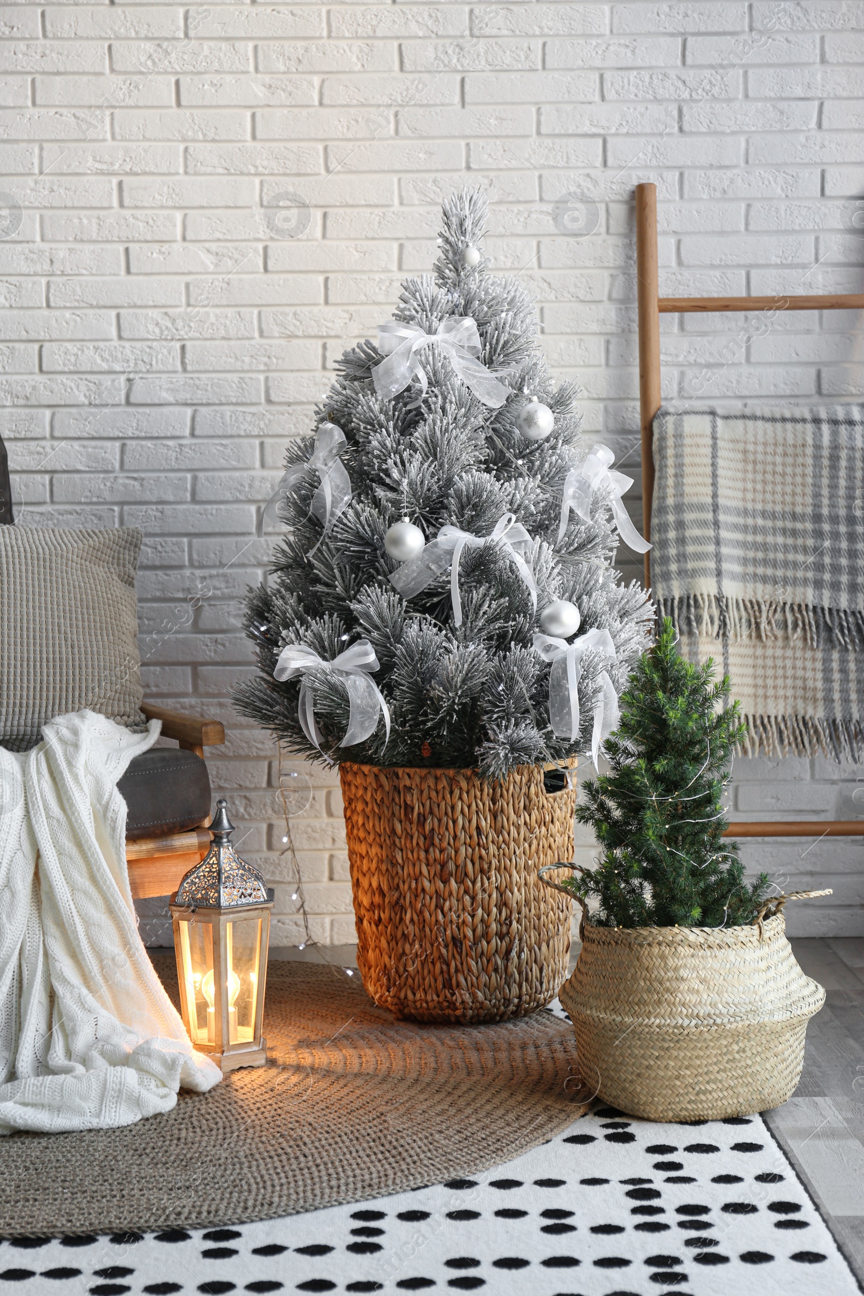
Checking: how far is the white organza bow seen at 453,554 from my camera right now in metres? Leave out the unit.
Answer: 2.88
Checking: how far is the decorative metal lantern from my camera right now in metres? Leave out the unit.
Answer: 2.86
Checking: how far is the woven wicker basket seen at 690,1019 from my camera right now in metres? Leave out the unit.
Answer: 2.64
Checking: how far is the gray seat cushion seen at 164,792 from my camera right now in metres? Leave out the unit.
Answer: 3.00
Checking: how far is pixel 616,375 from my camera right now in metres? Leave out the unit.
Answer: 3.65
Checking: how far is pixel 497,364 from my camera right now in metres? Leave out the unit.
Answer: 3.08
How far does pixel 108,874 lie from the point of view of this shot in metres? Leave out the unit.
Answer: 2.86
